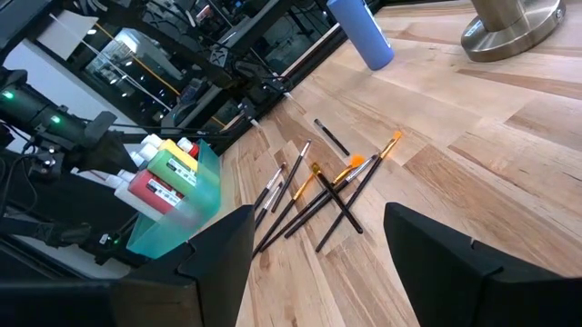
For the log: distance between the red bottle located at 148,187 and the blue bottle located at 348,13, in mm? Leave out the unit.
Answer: 434
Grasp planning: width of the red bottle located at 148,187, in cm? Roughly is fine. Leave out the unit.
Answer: 5
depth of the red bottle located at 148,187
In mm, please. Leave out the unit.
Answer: 504
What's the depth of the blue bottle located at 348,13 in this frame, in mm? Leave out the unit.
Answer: 447
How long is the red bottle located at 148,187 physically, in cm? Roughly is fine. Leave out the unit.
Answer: 8
